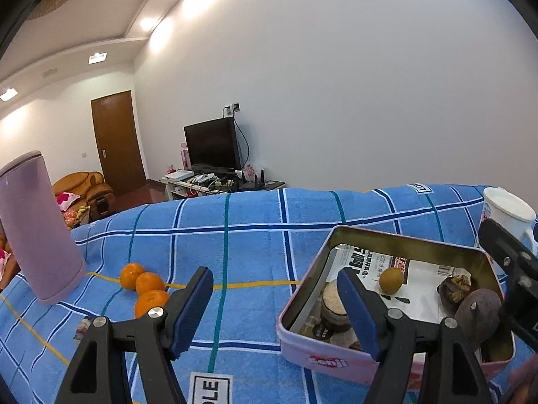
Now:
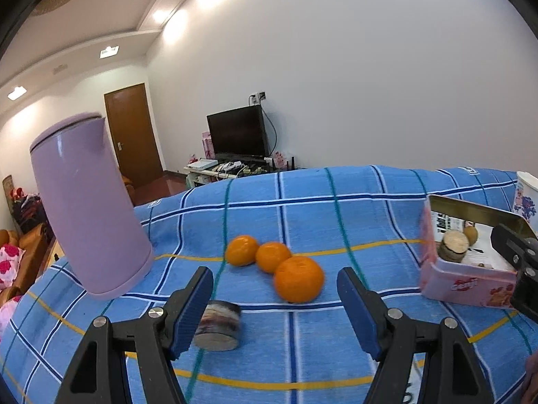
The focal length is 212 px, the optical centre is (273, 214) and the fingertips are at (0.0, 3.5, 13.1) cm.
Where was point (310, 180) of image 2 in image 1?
[207, 208]
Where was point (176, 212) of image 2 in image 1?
[102, 235]
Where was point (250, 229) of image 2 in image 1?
[148, 256]
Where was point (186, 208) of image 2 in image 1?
[108, 232]
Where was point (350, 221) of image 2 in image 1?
[236, 254]
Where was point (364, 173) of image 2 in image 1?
[266, 199]
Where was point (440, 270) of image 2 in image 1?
[286, 340]
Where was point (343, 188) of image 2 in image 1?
[237, 218]
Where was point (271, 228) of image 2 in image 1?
[163, 257]
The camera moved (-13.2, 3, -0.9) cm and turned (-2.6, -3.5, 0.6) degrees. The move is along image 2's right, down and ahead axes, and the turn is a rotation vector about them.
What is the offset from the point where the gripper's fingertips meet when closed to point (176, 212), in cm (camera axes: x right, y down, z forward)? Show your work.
In image 1: (102, 235)
Lens distortion: too large to triangulate
Depth ≈ 31.1 cm
Right of the camera ≈ -15.3 cm
Down from the camera ≈ -0.3 cm
From the fingertips = (right, down, depth) - fingertips = (-15.3, -0.3, 31.1) - (0.0, 3.5, 13.1) = (-15.3, -3.8, 18.0) cm
Is that point where the fingertips would close? no
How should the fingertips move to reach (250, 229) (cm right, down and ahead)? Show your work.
In image 1: (148, 256)
Lens distortion: too large to triangulate
Depth ≈ 28.1 cm
Right of the camera = (x - centre x) * depth / focal length = (250 - 273) * 28.1 / 212 = -3.0 cm
Down from the camera = (y - centre y) * depth / focal length = (229 - 214) * 28.1 / 212 = 2.0 cm
From the fingertips = (right, down, depth) - fingertips = (-3.0, 2.0, 28.1) - (0.0, 3.5, 13.1) = (-3.0, -1.5, 15.0) cm
Is that point where the fingertips would close? no
